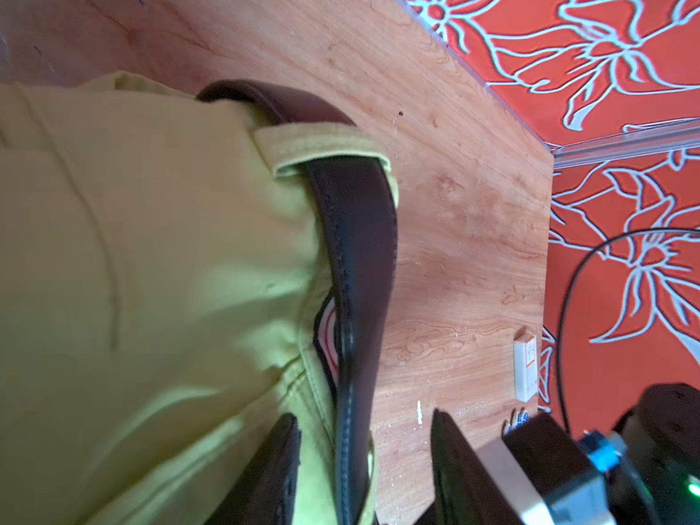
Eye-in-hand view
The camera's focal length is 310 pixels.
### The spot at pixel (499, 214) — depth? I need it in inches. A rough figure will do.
18 inches or so.

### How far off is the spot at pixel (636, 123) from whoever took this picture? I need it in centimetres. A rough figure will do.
The depth is 52 centimetres.

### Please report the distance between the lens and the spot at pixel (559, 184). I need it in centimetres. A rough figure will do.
I'd say 66 centimetres.

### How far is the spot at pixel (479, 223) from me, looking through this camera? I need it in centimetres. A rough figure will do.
The camera is 43 centimetres from the spot at pixel (479, 223).

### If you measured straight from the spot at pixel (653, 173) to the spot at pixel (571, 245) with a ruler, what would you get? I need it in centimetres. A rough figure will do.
Looks like 18 centimetres.

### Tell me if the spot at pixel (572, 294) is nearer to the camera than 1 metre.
yes

